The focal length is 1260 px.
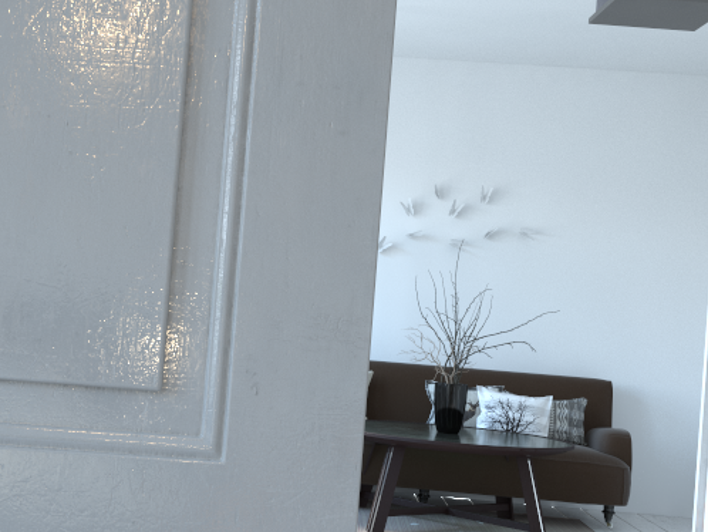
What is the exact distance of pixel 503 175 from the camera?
8.27 meters

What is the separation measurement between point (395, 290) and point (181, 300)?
7127mm

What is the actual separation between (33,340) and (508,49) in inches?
279

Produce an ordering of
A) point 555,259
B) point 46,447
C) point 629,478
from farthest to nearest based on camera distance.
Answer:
point 555,259, point 629,478, point 46,447

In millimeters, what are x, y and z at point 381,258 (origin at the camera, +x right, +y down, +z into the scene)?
(174, -49, 8225)

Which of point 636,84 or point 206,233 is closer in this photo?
point 206,233

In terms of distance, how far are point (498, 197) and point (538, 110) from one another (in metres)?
0.61

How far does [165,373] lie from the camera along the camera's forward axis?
1.09 meters

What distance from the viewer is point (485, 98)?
8.29 meters

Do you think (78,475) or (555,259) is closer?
(78,475)

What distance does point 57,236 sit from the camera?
1.07 metres

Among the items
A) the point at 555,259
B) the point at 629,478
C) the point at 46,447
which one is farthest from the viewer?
the point at 555,259

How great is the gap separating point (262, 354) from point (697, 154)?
7584 millimetres

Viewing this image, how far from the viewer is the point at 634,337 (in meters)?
8.23

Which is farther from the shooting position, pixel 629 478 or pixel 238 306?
pixel 629 478

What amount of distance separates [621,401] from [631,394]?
0.08m

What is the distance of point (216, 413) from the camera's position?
1.09 metres

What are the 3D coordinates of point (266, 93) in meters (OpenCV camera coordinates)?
(-0.08, -0.15, 1.11)

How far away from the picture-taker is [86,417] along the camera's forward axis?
108cm

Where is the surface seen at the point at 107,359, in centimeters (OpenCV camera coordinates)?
(-21, 8, 108)

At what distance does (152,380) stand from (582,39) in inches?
267

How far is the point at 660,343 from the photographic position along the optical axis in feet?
27.0

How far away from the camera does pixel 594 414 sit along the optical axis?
26.0ft
